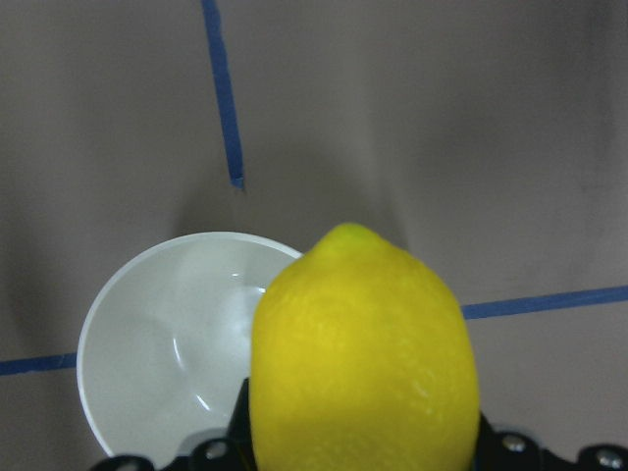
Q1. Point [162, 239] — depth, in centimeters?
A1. roughly 28.6 cm

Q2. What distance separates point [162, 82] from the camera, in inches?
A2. roughly 10.6 in

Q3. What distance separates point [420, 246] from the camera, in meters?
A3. roughly 0.281 m

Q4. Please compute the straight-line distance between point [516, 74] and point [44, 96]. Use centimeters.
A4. roughly 28.1 cm

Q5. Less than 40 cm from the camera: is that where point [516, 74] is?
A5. yes

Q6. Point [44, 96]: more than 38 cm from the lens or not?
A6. no

